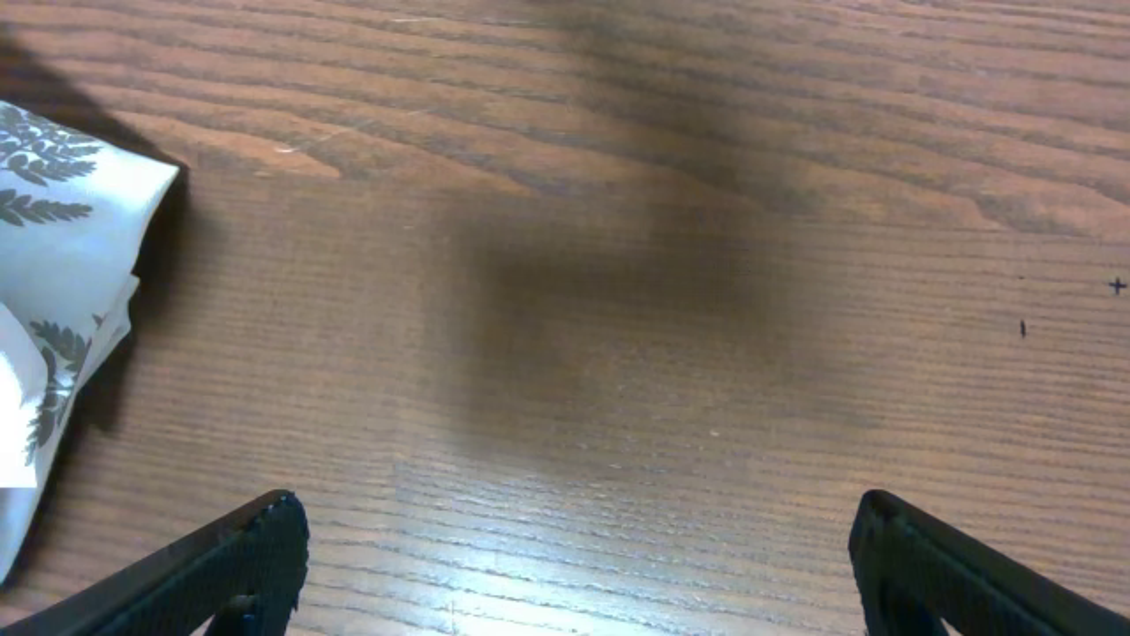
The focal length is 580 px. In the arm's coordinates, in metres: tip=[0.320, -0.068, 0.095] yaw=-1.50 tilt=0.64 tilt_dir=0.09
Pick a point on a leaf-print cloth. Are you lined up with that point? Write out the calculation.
Leaf-print cloth: at (83, 188)
Spot straight below the gripper: (570, 472)
Error right in the image ≈ -0.165 m
Error up in the image ≈ 0.094 m
Image right, in the arm's axes = (cos(yaw), sin(yaw)) = (cos(-1.50), sin(-1.50)) = (0.071, -0.997)
Image up, in the arm's axes = (-sin(yaw), cos(yaw)) = (0.997, 0.071)
Move = error right · image right + error up · image up = -0.165 · (0.071, -0.997) + 0.094 · (0.997, 0.071) = (0.082, 0.171) m
Goal = tip + move = (0.320, -0.068) + (0.082, 0.171) = (0.402, 0.103) m
Length of the move = √(0.082² + 0.171²) = 0.190 m
Lined up (within 0.02 m)? 0.190 ≥ 0.02, so no
